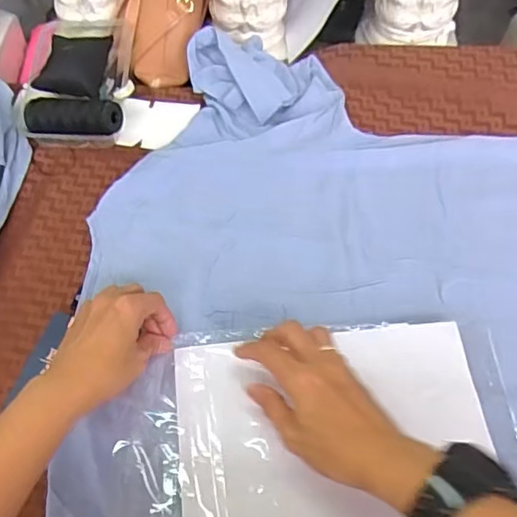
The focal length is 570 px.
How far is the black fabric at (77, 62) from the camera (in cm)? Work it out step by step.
Opposite edges: (33, 80), (105, 79)
Real size ≈ 8.6 cm
Size in the image = √((105 − 33)² + (80 − 79)²) = 72 px
Depth = focal length × real size / size in the image = 570 × 8.6 / 72 = 68.1 cm
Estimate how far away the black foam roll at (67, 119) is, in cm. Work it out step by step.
Opposite edges: (23, 115), (123, 118)
Real size ≈ 11.2 cm
Size in the image = √((123 − 23)² + (118 − 115)²) = 100 px
Depth = focal length × real size / size in the image = 570 × 11.2 / 100 = 63.8 cm
